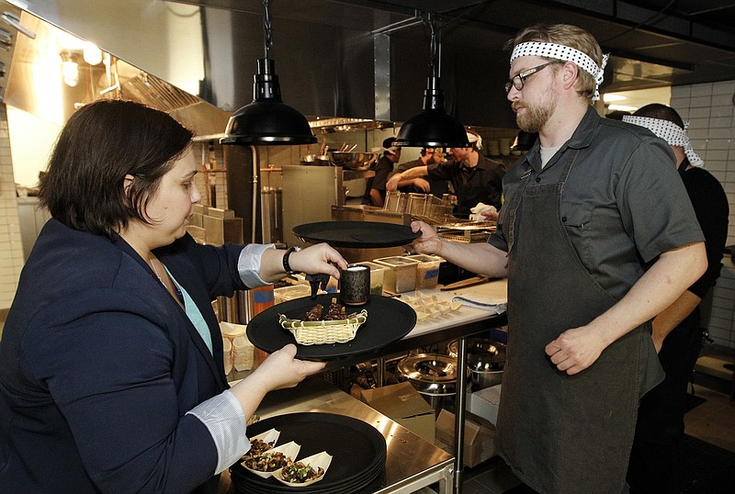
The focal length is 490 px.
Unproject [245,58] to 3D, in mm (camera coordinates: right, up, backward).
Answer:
(-657, 1019, -2646)

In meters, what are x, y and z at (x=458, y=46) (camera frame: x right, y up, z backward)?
(0.65, 1.43, -3.49)

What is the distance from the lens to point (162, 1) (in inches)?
94.7

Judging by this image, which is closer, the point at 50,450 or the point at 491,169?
the point at 50,450

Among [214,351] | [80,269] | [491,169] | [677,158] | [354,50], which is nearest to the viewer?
[80,269]

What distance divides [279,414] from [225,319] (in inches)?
42.0

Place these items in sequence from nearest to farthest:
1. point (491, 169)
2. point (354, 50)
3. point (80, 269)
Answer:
point (80, 269)
point (354, 50)
point (491, 169)

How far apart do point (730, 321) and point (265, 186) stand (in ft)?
17.2

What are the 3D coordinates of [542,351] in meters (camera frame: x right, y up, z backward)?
(0.63, -0.38, -1.77)

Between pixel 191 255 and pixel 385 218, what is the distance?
9.57 feet

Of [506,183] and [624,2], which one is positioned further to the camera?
[624,2]

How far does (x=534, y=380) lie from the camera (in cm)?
180

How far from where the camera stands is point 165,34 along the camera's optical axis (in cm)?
243

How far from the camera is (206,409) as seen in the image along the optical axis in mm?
1037

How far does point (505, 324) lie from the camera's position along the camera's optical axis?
2.58 metres

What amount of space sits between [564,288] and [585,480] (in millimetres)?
685

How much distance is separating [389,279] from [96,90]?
4.61m

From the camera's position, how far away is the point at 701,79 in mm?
4301

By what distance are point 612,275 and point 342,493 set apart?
1107 mm

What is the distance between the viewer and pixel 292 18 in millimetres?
2758

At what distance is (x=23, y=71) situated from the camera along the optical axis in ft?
14.6

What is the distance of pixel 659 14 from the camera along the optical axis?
9.43 ft

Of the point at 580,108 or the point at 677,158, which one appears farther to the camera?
the point at 677,158
